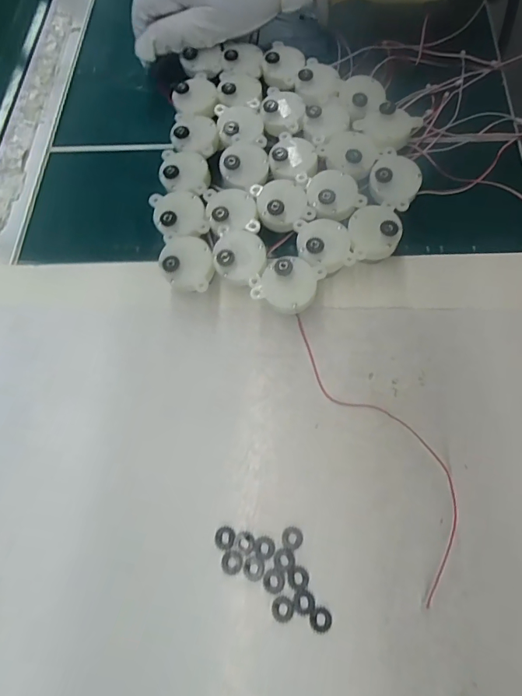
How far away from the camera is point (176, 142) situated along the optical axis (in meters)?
0.294

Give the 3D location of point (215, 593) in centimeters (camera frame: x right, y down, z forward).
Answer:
(-2.1, 11.7, 24.0)

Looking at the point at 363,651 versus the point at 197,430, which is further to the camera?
the point at 197,430

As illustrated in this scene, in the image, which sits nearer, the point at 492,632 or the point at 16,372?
the point at 492,632

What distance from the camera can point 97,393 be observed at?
0.286m

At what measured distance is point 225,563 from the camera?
0.246 meters

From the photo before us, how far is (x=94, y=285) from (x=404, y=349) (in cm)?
20.2

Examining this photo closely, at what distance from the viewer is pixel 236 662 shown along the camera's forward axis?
233 mm

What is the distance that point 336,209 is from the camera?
270 mm

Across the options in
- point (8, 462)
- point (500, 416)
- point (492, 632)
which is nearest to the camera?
point (492, 632)

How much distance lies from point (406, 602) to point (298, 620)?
5.2 centimetres

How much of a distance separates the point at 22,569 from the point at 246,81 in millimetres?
329

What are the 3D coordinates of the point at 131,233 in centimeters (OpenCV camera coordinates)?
(-8.9, -8.1, 30.9)

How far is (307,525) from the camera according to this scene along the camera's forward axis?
24.6 cm

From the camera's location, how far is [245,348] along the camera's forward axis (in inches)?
10.95

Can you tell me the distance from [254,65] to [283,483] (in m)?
0.286

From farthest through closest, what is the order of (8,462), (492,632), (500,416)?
(8,462) → (500,416) → (492,632)

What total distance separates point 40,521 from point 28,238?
18.1 cm

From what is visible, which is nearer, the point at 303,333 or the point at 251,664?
the point at 251,664

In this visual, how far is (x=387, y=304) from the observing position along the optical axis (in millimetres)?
272

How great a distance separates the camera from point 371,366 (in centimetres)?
26.4

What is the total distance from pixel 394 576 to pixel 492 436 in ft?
0.286

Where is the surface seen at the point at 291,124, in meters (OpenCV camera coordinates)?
(0.021, -0.154, 0.290)
